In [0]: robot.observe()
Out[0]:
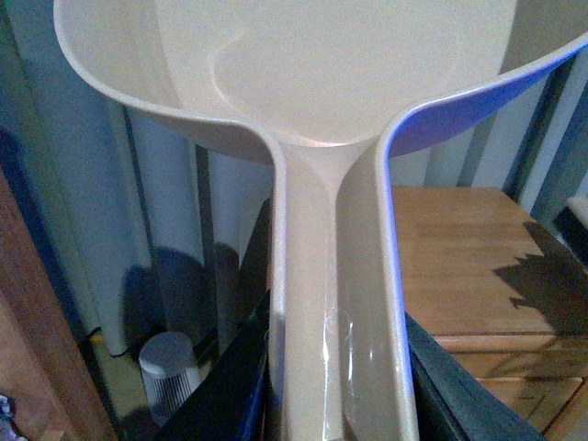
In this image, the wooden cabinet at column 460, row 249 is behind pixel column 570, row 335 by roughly 14.4 centimeters.
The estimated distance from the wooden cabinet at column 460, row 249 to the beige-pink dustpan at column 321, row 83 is 51.6 centimeters.
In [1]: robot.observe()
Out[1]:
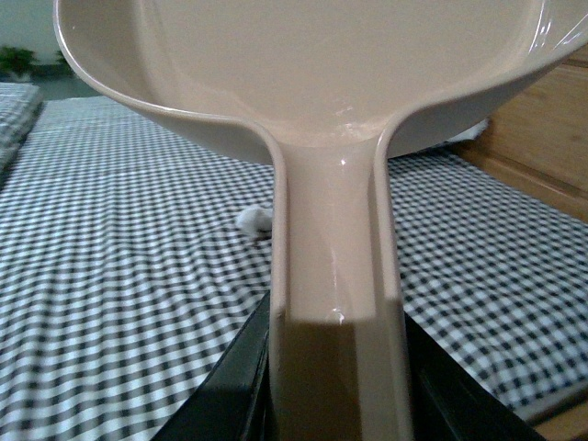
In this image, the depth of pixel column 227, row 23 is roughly 18.1 centimeters.
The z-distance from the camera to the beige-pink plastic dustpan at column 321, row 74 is 16.8 centimeters.
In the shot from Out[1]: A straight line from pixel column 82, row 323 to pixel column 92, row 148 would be 63.5 centimeters long.
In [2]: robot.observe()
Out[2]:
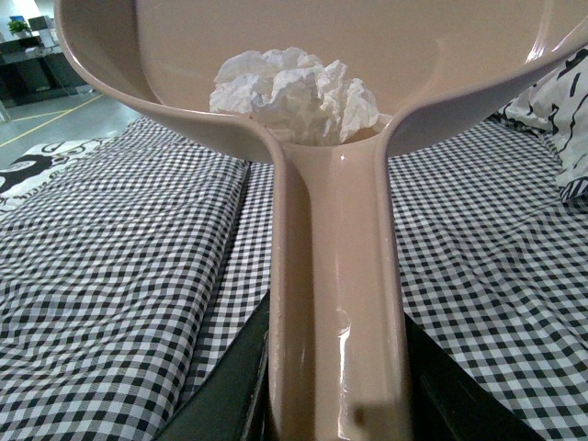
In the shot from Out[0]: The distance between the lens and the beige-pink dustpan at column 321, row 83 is 17.4 centimeters.
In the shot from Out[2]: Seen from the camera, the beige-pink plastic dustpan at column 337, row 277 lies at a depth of 9.1 centimeters.
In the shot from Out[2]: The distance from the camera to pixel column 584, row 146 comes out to 71.9 centimeters.
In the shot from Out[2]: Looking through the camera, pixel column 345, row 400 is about 7.7 centimeters away.
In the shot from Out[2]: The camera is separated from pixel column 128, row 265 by 58.1 centimeters.
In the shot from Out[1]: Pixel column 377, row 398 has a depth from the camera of 7.3 centimeters.
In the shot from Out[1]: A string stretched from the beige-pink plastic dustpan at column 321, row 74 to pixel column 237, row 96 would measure 4.1 centimeters.
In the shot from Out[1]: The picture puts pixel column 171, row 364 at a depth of 38.8 centimeters.
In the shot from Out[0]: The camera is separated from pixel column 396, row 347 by 7.0 centimeters.
